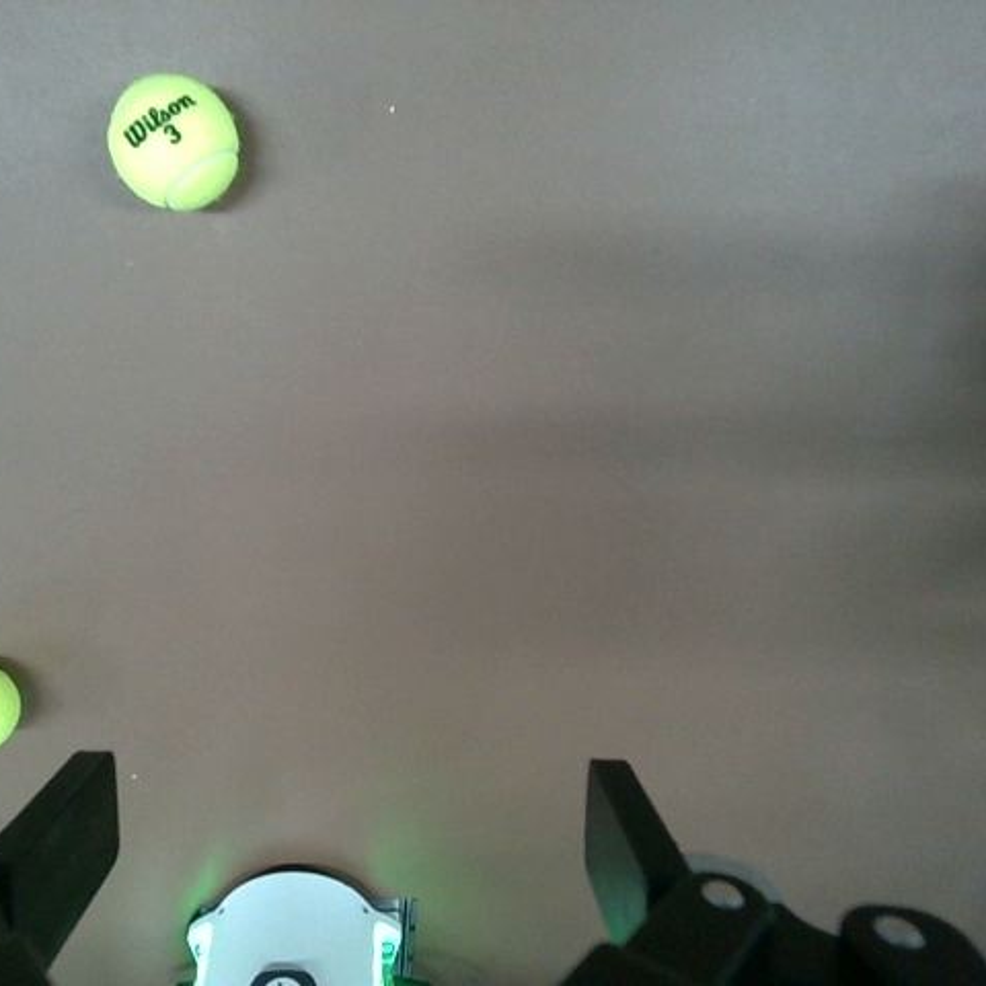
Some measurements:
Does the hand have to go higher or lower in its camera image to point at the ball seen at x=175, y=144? Up.
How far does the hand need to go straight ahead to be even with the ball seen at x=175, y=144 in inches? 10.4 in.
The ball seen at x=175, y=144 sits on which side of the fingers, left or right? Left.
